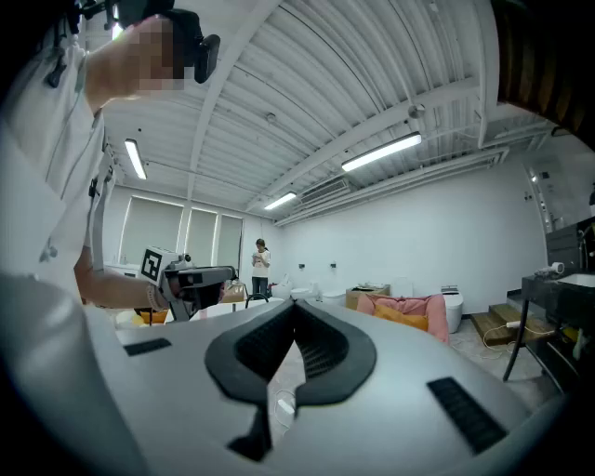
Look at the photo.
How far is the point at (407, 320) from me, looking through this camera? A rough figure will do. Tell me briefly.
Estimated at 66 centimeters.
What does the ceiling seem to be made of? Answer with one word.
Metal
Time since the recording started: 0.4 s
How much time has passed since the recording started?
0.4 seconds have passed since the recording started.
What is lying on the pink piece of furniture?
An orange cushion-like item
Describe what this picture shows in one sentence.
A fisheye view from a gripper with dark jaws shows a bright white room with a person close by on the left, another person standing in the background, and various furnishings along the wall.
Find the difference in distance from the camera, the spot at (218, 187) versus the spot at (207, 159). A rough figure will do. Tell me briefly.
101 centimeters, approximately.
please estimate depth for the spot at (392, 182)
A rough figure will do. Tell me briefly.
222 centimeters or so.
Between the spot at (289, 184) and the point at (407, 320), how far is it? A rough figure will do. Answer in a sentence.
It's about 310 centimeters.
